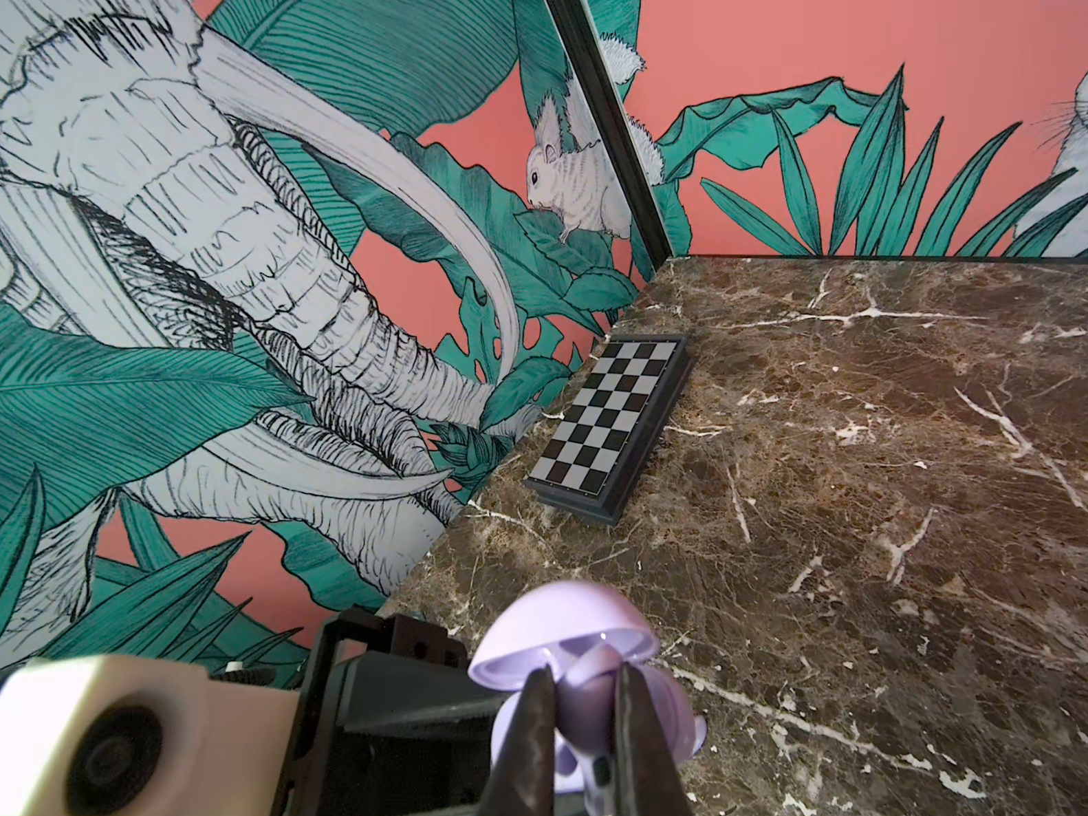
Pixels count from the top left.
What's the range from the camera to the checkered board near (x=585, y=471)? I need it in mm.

It's roughly 533 mm from the lens.

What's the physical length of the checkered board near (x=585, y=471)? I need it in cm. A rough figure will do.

25 cm or so.

